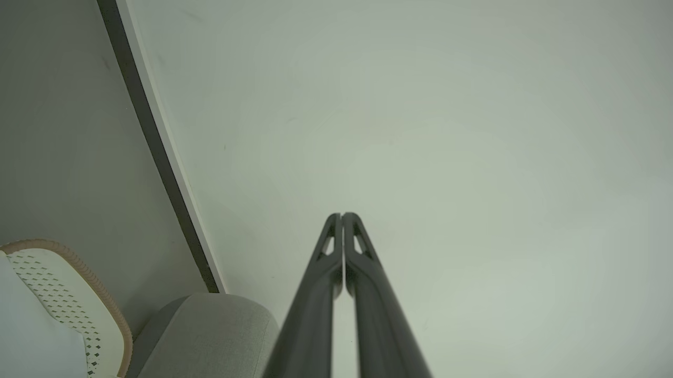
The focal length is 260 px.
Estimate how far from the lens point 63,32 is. Roughly 42.4 centimeters from the viewpoint.
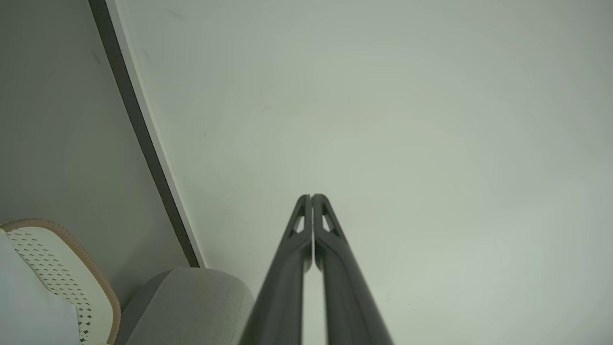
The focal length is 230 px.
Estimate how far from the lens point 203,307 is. Roughly 56.7 centimeters from the viewpoint.
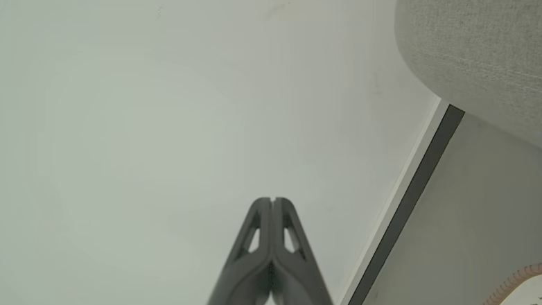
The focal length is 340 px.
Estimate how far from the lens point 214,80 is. Roughly 62.4 centimeters from the viewpoint.
